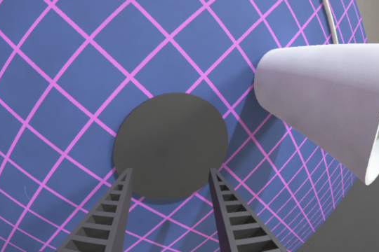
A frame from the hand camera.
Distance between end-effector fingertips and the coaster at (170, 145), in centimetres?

2.6 centimeters

